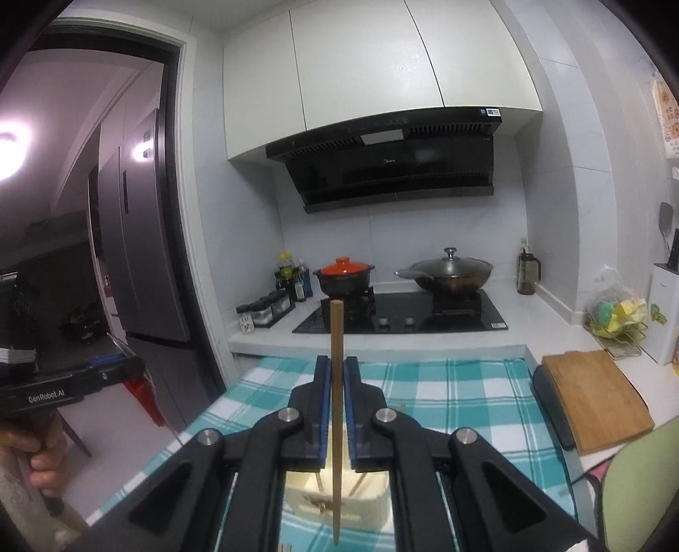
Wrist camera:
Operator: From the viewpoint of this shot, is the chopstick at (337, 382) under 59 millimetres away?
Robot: no
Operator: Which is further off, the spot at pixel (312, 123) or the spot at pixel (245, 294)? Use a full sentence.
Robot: Of the spot at pixel (312, 123) and the spot at pixel (245, 294), the one farther from the camera is the spot at pixel (245, 294).
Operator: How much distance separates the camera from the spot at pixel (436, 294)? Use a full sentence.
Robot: The z-distance from the camera to the spot at pixel (436, 294) is 881 millimetres.
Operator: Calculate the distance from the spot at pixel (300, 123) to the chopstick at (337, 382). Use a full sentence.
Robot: As the crow flies, the spot at pixel (300, 123) to the chopstick at (337, 382) is 950 millimetres.
